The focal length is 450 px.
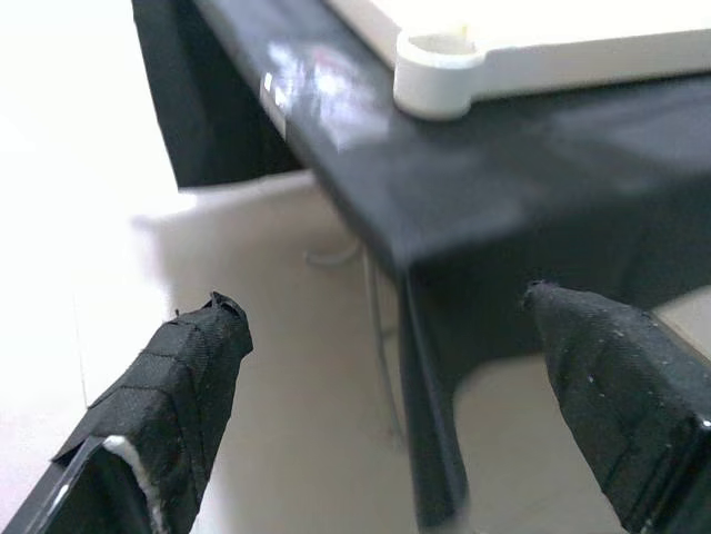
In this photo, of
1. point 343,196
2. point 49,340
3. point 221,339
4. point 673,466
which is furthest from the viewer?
point 49,340

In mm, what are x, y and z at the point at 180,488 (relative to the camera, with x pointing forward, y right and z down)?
(72, -29, 35)

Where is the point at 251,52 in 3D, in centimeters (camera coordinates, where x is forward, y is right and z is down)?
(39.6, -9.6, -18.8)

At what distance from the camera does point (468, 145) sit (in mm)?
312

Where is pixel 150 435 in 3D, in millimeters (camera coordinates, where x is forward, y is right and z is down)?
(63, -29, 23)

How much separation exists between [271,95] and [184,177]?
2.371 ft

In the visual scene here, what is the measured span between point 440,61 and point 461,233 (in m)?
0.130

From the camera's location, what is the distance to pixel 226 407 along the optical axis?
3.53 inches

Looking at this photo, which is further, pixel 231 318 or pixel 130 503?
pixel 231 318

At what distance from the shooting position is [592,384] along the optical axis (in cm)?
7.9

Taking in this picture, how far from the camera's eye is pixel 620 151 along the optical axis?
0.319m

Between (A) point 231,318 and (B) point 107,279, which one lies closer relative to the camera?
(A) point 231,318

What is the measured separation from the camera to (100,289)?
3.338 ft

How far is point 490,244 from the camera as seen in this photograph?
0.841 feet

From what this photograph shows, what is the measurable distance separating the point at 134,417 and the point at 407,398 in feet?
0.685

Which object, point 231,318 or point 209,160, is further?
point 209,160

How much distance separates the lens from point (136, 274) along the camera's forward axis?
3.481 feet

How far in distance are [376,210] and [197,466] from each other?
0.201 meters

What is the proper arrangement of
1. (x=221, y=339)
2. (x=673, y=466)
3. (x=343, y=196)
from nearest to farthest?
1. (x=673, y=466)
2. (x=221, y=339)
3. (x=343, y=196)

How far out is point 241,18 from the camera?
44.3 centimetres

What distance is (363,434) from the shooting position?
0.859 meters

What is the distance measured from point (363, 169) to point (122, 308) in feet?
2.926

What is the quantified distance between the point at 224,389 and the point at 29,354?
3.395 feet
